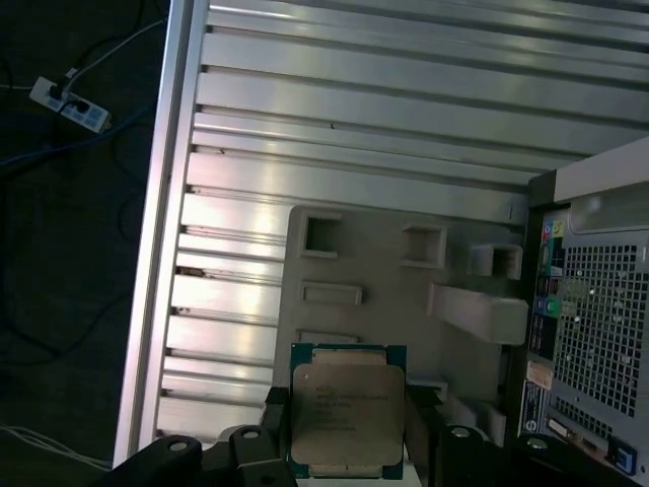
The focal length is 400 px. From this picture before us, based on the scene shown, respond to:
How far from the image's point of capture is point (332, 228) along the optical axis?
1.260 ft

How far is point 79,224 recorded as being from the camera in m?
1.187

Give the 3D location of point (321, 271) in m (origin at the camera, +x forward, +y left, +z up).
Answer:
(0.381, 0.001, -0.021)

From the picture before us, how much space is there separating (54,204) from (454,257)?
123.3 cm

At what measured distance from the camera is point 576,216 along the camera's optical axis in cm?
33.0

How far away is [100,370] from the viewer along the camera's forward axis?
1.192 m

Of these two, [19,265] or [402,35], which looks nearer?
[402,35]

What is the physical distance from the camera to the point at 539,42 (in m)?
0.399

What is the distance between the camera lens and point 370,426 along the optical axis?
15.0 centimetres

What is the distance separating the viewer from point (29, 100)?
1194 mm

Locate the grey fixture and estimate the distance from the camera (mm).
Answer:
(385, 294), 384 mm

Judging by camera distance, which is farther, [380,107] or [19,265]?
[19,265]

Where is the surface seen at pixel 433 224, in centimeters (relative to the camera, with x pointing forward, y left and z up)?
(34.8, -9.6, 2.1)

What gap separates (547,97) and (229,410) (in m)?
0.439

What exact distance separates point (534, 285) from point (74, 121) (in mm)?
1298

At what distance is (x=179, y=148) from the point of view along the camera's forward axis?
0.387 meters

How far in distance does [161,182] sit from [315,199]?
0.149 metres

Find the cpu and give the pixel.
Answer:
(346, 411)
